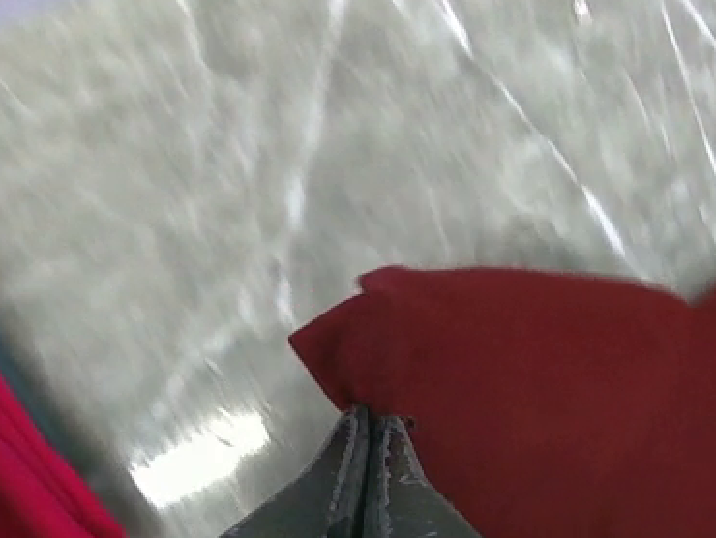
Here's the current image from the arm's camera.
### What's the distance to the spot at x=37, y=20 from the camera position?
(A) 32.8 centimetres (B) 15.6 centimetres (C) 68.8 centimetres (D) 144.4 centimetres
A

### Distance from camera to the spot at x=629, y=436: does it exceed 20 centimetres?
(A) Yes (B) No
A

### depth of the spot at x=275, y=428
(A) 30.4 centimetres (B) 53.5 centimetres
A

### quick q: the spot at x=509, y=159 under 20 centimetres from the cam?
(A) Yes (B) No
B

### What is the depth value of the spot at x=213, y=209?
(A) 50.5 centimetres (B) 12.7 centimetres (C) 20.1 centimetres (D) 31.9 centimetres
D

